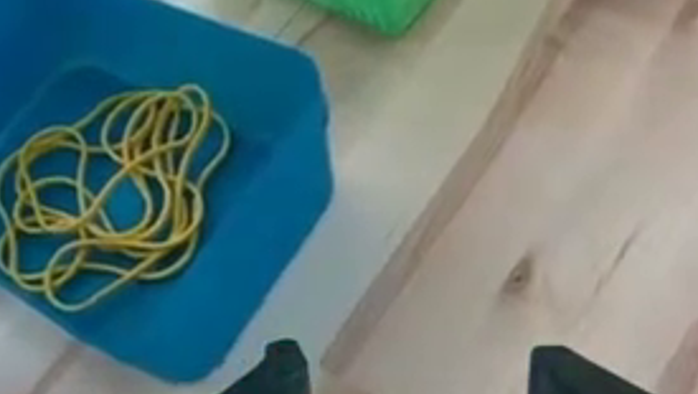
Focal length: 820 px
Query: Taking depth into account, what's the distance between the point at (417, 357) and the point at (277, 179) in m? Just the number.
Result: 0.083
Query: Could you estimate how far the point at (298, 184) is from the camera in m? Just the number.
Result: 0.306
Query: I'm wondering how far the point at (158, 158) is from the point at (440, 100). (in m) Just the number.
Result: 0.125
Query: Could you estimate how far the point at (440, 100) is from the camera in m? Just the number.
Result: 0.359
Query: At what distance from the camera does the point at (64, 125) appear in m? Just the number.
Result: 0.391
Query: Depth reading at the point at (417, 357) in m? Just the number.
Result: 0.302
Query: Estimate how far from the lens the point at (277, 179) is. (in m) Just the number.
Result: 0.287
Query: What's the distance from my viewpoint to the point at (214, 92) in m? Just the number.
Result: 0.357
